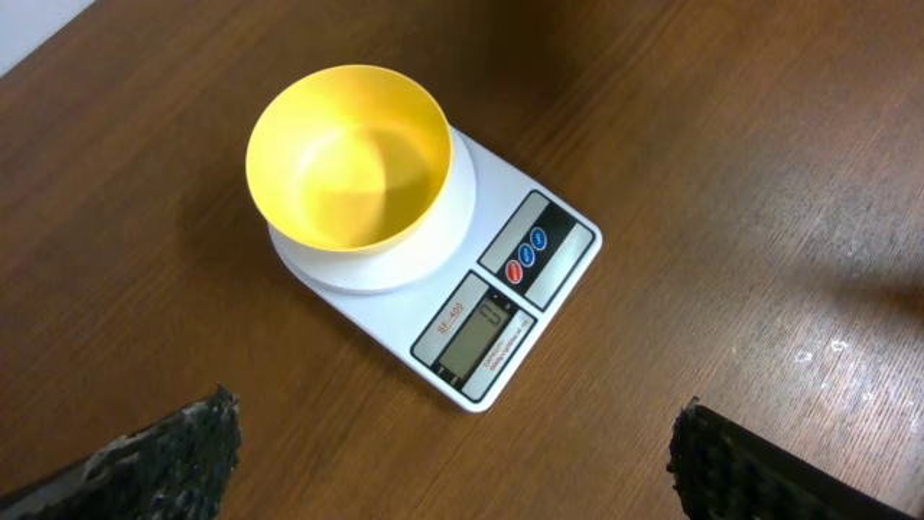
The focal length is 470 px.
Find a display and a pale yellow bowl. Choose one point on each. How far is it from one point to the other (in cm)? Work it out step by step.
Display: at (485, 322), depth: about 30.8 cm
Pale yellow bowl: at (351, 137), depth: about 31.9 cm
Offset across the image: about 15.4 cm
Depth offset = 31.9 - 30.8 = 1.1 cm
Total distance = sqrt(offset across the image^2 + depth offset^2) = sqrt(15.4^2 + 1.1^2) = 15.4 cm
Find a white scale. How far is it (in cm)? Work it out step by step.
Pixel: (454, 296)
Edge pixels: (368, 333), (497, 157)
Size in pixels = sqrt((497 - 368)^2 + (333 - 157)^2) = 218 px
Actual size: about 15.1 cm
Distance from the camera = focal length * actual size / size in pixels = 470 * 15.1 / 218 = 32.6 cm
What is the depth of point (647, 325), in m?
0.324
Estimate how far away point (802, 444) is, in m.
0.300
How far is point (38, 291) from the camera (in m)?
0.338
